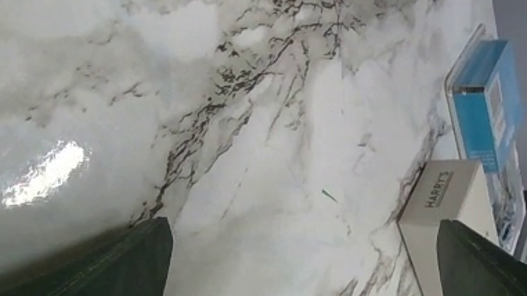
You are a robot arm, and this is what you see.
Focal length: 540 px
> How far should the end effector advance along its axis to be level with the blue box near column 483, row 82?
20 centimetres
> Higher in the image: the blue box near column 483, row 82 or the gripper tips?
the blue box near column 483, row 82
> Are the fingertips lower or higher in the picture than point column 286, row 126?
lower
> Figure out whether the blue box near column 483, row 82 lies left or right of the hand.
right
